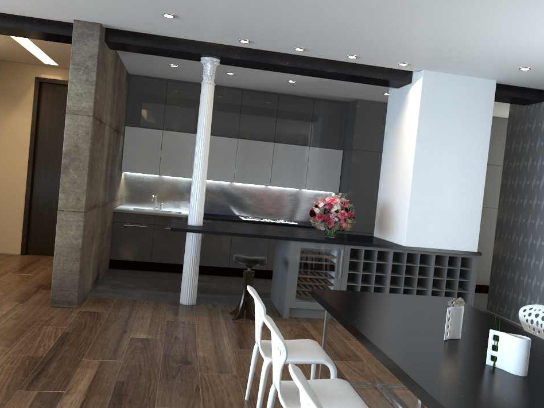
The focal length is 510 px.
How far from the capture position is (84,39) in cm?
524

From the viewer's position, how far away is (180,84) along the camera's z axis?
26.4ft

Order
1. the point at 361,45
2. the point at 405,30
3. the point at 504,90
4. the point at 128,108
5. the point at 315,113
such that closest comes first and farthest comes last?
the point at 405,30 < the point at 361,45 < the point at 504,90 < the point at 128,108 < the point at 315,113

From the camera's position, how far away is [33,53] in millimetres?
7160

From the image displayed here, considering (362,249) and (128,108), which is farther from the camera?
(128,108)

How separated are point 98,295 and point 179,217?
6.78ft

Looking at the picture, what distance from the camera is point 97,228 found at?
6236 millimetres

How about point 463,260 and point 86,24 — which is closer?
point 86,24

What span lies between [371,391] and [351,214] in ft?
8.40

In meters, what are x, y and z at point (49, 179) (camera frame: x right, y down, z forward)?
(-3.55, -0.39, 8.11)

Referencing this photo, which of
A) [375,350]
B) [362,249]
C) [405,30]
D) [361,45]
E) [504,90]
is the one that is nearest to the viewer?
[375,350]

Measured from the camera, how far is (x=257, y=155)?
8319mm

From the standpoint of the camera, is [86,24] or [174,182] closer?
[86,24]

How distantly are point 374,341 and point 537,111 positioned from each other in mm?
5232

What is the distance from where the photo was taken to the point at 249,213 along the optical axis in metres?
8.72

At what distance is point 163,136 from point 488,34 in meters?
5.12

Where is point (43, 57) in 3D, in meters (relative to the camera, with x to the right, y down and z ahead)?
(-3.45, -2.22, 7.67)

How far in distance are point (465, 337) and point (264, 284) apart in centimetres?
483

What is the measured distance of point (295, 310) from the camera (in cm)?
592

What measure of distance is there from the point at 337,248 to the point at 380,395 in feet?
7.27

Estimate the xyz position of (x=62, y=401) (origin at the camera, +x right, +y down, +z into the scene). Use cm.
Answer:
(-134, 126, 326)

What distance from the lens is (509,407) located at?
2022mm

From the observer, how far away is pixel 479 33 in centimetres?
445
